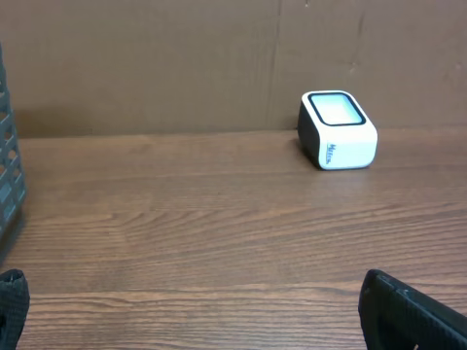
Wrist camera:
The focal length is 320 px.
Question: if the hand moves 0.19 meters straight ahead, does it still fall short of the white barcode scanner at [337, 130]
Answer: Yes

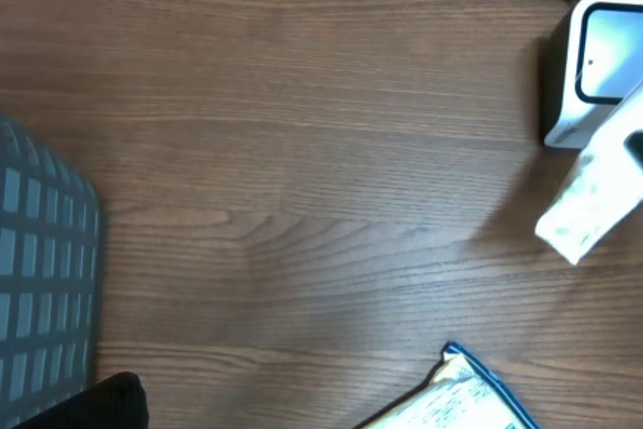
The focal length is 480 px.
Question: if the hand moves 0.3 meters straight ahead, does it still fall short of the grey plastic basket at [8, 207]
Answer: No

